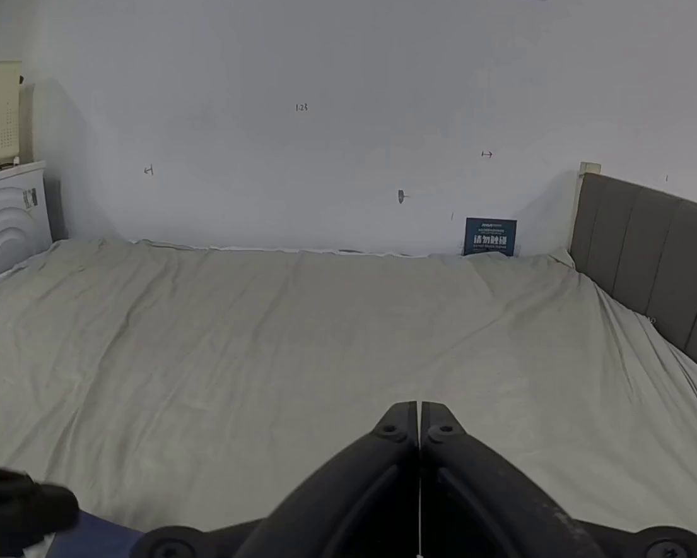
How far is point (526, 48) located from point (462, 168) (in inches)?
18.38

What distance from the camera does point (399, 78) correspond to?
3.288 ft

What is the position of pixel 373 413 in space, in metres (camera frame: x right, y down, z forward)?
(0.029, 0.189, 0.486)

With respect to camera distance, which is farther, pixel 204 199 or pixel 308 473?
pixel 204 199

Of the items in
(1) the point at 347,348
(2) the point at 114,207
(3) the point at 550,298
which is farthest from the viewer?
(2) the point at 114,207

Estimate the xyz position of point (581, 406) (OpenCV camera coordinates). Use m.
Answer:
(0.333, 0.199, 0.432)

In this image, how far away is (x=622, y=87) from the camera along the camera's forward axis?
852 mm

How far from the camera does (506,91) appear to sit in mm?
954

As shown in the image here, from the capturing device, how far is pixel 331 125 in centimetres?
109.3

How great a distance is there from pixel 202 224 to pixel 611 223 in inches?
53.32

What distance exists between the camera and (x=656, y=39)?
2.423 ft

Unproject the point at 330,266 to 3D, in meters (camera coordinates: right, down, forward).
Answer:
(-0.052, -0.037, 1.040)

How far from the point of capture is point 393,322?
722 millimetres

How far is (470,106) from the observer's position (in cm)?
99.7

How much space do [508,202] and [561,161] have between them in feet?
0.784

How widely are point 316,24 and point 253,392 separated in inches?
42.42

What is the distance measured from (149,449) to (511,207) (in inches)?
45.90

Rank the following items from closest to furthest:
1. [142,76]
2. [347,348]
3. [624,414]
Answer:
[624,414]
[347,348]
[142,76]

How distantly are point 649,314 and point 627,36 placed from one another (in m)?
1.009

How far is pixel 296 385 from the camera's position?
1.802ft

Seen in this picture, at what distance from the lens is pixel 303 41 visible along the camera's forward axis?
100.2 centimetres

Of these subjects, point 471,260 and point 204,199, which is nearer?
point 471,260
